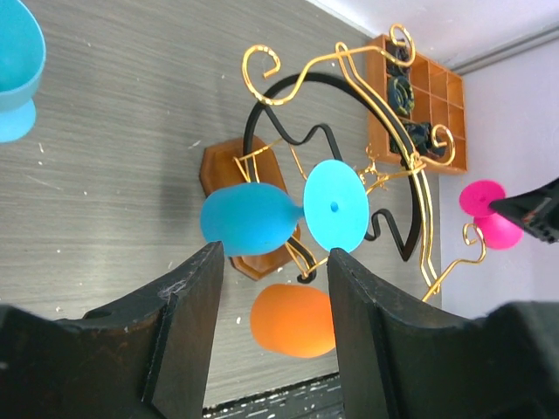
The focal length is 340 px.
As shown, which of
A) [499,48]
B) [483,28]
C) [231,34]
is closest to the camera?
[231,34]

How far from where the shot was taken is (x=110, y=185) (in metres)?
0.425

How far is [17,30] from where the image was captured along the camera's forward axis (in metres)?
0.274

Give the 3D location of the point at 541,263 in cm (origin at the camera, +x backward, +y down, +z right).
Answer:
(-75.0, 11.7, 58.3)

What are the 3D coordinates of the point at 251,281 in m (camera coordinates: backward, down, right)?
(-0.534, 0.110, -0.044)

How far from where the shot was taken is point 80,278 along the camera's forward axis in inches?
15.70

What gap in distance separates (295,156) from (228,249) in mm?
292

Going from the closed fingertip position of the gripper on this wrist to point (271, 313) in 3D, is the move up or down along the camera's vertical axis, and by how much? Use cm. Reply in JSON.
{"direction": "down", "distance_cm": 9.4}

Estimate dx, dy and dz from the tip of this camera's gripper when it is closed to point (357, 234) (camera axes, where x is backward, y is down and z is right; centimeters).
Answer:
(-13.0, 0.2, 6.6)

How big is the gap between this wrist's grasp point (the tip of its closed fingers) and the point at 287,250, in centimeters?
39.8

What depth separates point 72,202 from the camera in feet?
1.309

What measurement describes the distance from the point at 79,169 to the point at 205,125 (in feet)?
0.598

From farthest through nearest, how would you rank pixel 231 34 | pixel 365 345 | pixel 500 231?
1. pixel 500 231
2. pixel 231 34
3. pixel 365 345

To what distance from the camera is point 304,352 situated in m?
0.340

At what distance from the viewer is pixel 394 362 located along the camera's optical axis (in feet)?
0.211

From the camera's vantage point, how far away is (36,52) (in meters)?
0.269

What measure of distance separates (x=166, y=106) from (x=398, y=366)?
483 mm

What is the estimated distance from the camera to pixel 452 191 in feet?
3.025

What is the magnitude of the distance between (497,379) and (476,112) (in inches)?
40.22

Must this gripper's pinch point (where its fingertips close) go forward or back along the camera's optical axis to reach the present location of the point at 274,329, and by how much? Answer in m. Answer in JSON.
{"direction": "forward", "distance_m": 0.209}

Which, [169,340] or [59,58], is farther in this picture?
[59,58]

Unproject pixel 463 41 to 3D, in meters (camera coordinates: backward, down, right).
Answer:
(-0.819, -0.411, 0.446)

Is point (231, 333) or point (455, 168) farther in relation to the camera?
point (455, 168)

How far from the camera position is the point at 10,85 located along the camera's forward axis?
326mm

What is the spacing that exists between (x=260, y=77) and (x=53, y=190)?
0.357 meters

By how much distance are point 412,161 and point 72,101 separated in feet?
1.285

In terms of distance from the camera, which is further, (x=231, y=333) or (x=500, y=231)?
(x=500, y=231)
